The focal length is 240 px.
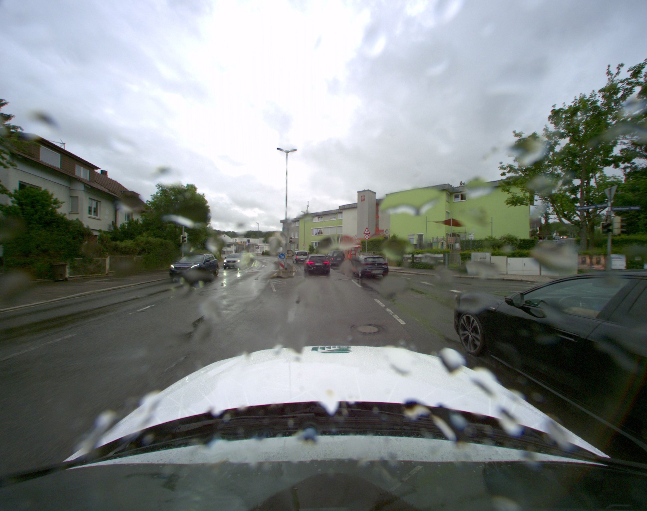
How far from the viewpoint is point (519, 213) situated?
31589 millimetres

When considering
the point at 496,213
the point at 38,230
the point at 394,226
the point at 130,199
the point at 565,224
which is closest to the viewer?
the point at 38,230

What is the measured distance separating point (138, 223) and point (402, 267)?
25403mm

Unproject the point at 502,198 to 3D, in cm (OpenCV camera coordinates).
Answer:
(2363, -738, 3282)

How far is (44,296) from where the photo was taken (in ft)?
28.9

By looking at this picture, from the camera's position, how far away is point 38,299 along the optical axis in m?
8.40

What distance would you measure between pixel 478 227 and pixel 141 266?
39367 mm

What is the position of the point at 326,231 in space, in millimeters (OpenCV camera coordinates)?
(-397, -5153, 56832)

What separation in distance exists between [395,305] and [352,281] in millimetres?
5759

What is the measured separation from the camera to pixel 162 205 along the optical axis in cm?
2432

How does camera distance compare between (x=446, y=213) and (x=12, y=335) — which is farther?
(x=446, y=213)

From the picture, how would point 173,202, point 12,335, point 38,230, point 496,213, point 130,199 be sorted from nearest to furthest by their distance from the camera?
1. point 12,335
2. point 38,230
3. point 173,202
4. point 130,199
5. point 496,213

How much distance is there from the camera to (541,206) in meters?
19.6

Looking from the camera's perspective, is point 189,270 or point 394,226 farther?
point 394,226

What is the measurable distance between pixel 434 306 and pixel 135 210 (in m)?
31.2

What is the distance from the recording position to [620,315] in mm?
1965

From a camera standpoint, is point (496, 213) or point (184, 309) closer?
point (184, 309)

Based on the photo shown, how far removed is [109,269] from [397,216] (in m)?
35.7

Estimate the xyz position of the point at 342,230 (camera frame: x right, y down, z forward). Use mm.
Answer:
(3081, -4866, 50178)

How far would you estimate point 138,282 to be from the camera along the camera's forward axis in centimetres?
1290

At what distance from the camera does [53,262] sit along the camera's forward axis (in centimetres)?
1238

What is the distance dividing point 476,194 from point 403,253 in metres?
19.7

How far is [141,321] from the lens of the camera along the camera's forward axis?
5675 mm
